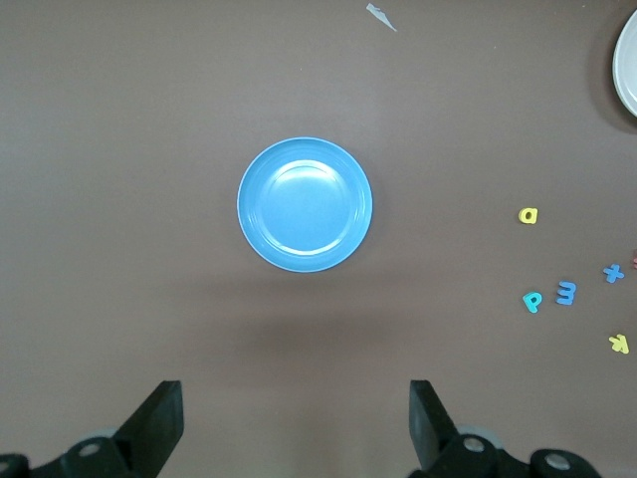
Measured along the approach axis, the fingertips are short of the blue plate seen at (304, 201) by 42.4 centimeters.
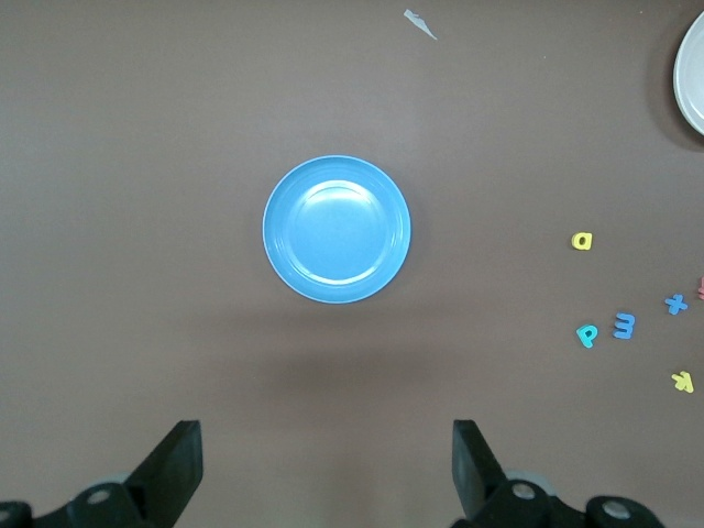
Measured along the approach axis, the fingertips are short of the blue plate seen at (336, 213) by 42.8 centimeters.
